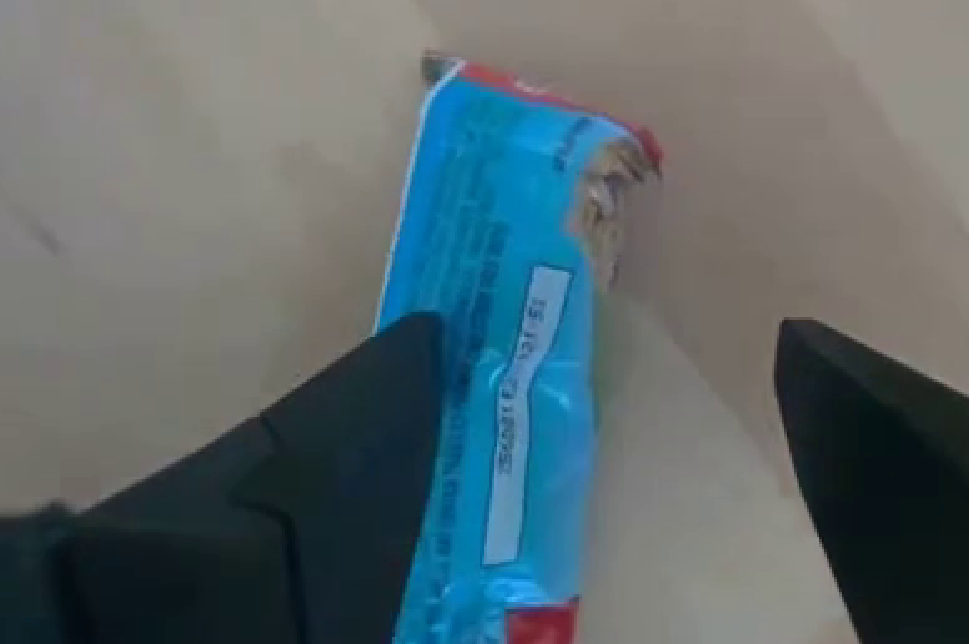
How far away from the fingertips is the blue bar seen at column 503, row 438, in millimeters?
18 mm
